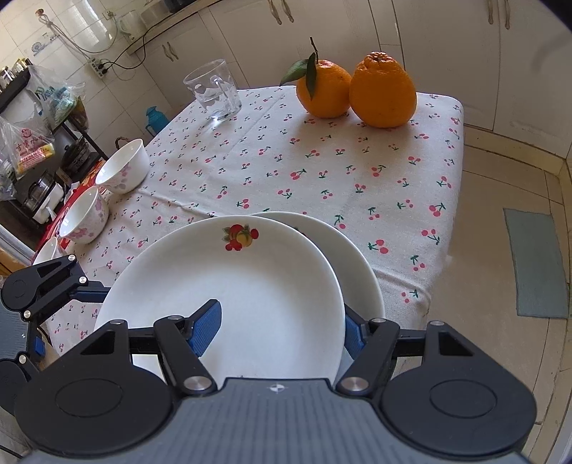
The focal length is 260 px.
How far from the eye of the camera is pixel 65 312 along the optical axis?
30.9cm

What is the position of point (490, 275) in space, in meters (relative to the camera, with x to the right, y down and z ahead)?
(0.633, 0.089, 0.601)

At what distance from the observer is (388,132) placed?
0.892 ft

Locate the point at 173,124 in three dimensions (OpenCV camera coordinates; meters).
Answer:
(-0.227, -0.267, 0.512)

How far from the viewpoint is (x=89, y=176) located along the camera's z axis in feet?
2.142

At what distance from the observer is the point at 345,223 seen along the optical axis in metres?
0.228

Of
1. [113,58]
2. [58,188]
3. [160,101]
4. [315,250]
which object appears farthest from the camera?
[160,101]

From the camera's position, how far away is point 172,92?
1593mm

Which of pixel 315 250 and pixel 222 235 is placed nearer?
pixel 315 250

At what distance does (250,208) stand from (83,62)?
1.844 meters

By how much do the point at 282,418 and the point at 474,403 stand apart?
0.045 metres

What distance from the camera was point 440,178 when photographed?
215 mm

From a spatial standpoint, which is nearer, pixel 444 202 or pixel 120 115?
pixel 444 202

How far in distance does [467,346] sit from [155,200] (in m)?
0.392

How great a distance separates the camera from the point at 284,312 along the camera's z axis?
0.522ft

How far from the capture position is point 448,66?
638 millimetres

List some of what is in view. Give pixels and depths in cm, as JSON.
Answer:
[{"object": "cloth", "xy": [322, 171], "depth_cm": 27.3}, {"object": "bowls", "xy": [123, 170], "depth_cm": 35.7}]

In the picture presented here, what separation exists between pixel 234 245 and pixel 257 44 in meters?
1.231
